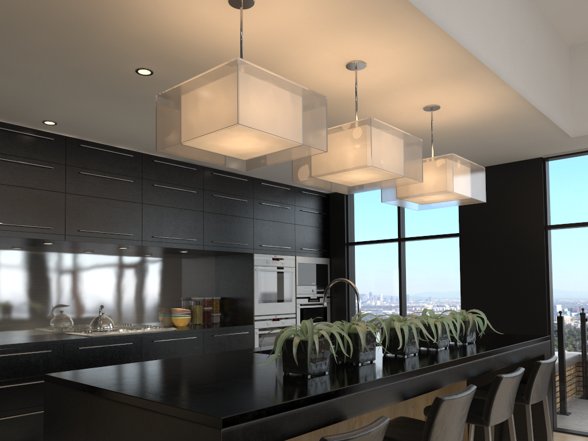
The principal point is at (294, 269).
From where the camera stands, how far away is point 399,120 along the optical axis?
3.96 meters

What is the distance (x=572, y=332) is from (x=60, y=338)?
4.75 meters

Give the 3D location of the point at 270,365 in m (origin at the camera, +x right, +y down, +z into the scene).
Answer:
(-0.11, 0.45, 2.37)

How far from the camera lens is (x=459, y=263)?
5.75m

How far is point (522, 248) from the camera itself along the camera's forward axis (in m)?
5.20

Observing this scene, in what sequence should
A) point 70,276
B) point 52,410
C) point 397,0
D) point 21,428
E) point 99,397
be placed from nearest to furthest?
point 99,397 → point 52,410 → point 397,0 → point 21,428 → point 70,276

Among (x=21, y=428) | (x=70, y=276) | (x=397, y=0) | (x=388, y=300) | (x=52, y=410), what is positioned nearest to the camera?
(x=52, y=410)

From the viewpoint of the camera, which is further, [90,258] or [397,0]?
[90,258]

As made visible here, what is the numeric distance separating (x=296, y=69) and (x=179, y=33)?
0.74 m

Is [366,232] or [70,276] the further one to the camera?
[366,232]

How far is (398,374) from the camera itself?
211cm

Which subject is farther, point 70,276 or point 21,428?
point 70,276

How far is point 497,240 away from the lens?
5376 millimetres

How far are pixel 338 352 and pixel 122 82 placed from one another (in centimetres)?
217

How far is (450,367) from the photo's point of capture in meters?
2.47

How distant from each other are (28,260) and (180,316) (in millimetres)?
1635

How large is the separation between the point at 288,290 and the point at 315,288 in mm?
525

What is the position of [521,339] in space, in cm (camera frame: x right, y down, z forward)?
(157, 48, 349)

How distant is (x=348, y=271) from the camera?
22.0ft

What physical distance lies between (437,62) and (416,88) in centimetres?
38

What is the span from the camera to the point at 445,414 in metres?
2.21

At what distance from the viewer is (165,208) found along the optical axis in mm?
4930

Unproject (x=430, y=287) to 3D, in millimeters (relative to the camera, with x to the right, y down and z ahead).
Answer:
(1611, 223, 5986)
